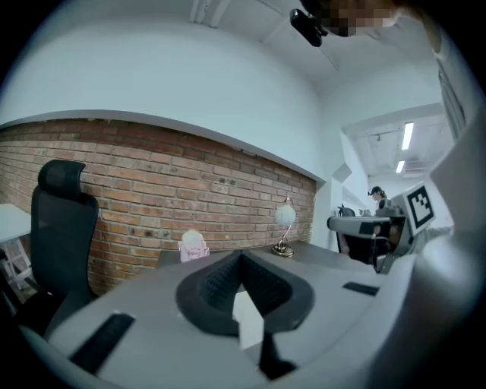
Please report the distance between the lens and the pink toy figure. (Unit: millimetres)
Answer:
436 millimeters.
